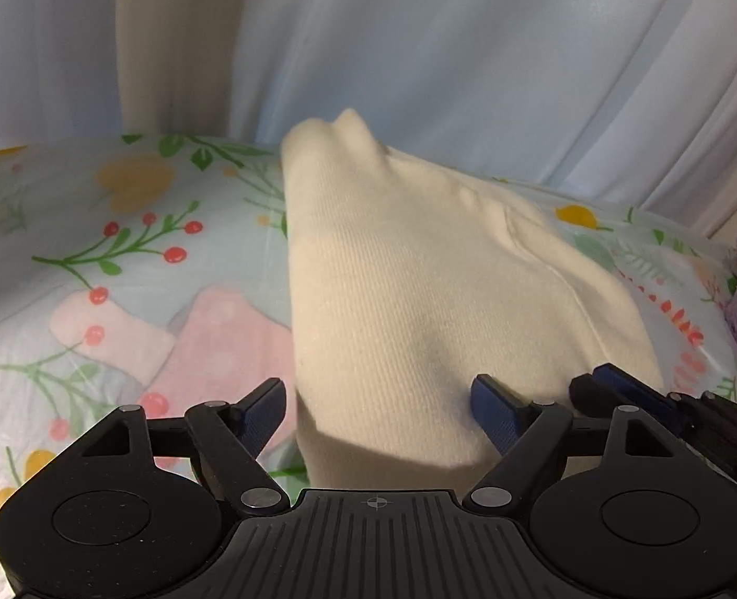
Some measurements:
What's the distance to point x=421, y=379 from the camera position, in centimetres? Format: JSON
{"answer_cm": 13.1}
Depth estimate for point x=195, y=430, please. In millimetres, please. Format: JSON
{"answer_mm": 85}
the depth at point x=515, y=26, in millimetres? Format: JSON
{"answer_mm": 264}
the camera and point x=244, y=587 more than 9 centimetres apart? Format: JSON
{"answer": false}
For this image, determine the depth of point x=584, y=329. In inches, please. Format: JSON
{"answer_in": 6.7}
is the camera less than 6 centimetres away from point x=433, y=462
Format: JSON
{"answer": false}
